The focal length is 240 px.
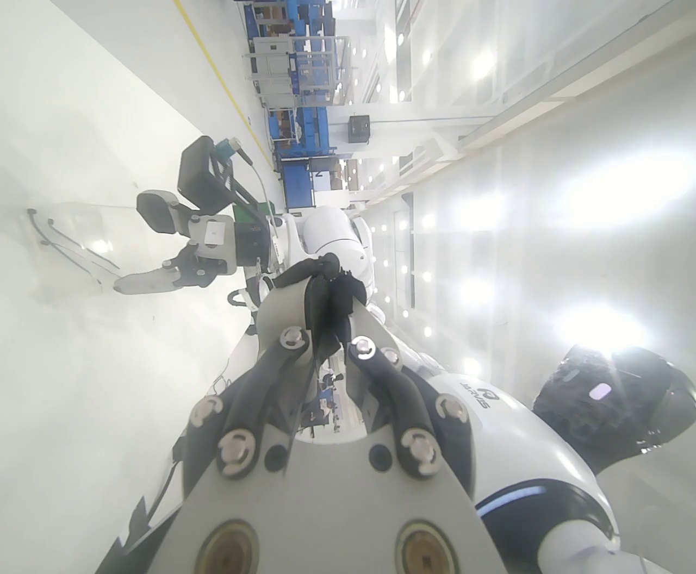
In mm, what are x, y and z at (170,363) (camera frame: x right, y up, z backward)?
(-279, -133, -413)

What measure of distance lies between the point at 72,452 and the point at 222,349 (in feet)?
1.229

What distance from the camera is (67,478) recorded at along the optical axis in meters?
0.235

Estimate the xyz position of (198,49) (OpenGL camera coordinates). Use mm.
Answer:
(-1281, 2224, -2288)

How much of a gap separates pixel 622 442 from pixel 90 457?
2.515 ft

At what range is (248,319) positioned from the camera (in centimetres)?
87.2

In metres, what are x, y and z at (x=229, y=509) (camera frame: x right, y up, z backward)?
(-0.023, -0.048, -0.053)

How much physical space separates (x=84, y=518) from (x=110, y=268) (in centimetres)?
27.0

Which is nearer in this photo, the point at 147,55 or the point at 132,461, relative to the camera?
the point at 132,461

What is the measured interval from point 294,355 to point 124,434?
1.216 feet

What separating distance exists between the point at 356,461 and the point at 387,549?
0.016m

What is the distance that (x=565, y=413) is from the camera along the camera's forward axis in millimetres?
460

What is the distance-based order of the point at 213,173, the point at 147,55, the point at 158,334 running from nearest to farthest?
the point at 213,173, the point at 158,334, the point at 147,55

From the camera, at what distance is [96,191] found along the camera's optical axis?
12.07 inches

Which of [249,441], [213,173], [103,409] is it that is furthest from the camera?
[103,409]

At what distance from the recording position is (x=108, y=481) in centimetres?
27.8

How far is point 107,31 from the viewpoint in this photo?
1212 millimetres

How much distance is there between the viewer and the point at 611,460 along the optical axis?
16.41 inches

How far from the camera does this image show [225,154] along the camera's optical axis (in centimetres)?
22.0

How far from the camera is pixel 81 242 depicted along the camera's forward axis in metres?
0.278

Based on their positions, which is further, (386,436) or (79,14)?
(79,14)

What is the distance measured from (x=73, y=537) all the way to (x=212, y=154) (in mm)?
388

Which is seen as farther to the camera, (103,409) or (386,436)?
(103,409)
